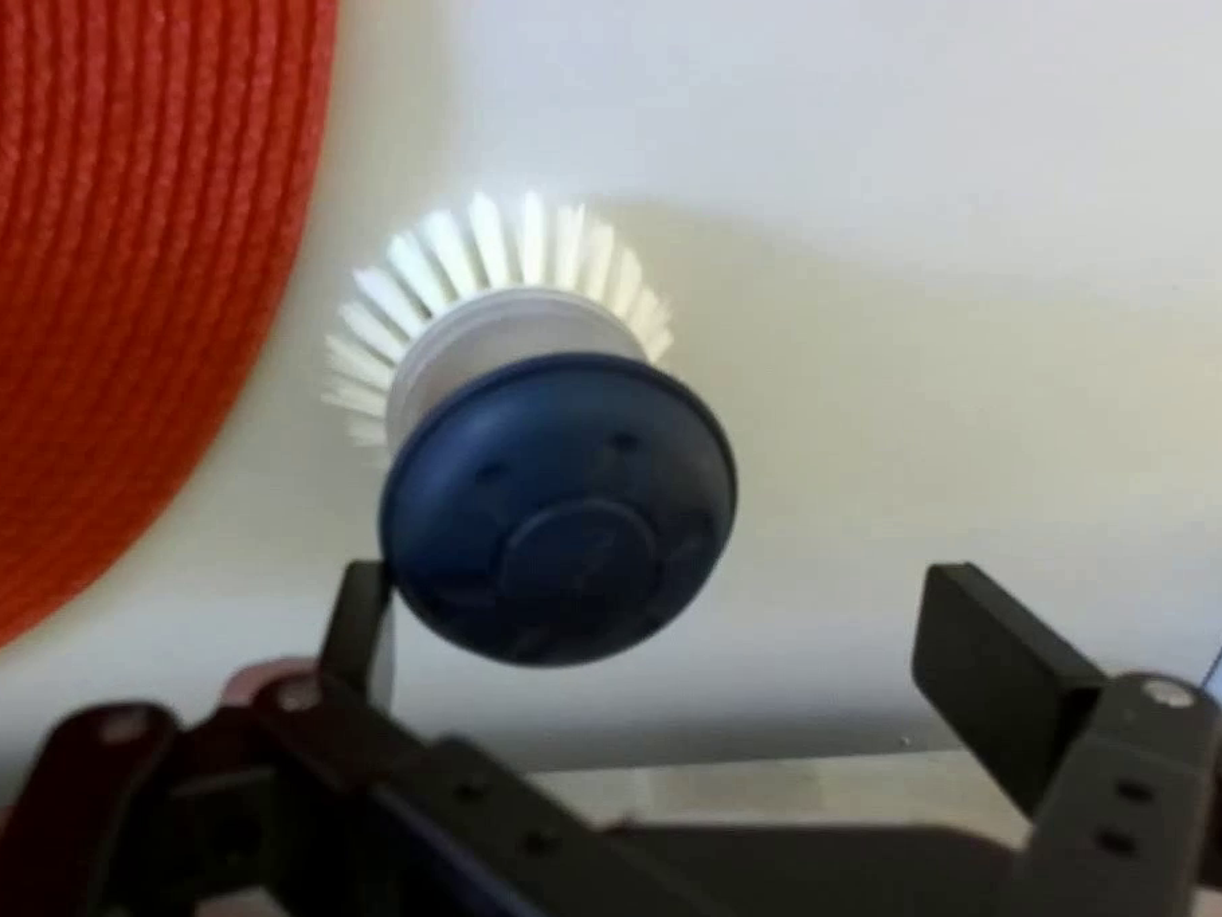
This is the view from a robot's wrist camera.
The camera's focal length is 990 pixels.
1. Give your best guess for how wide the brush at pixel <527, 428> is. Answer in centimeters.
roughly 4.6 cm
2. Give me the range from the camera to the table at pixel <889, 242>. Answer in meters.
roughly 0.212 m
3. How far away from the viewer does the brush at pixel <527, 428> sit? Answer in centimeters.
roughly 14.0 cm
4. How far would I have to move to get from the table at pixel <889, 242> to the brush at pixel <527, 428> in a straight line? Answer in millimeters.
roughly 118 mm
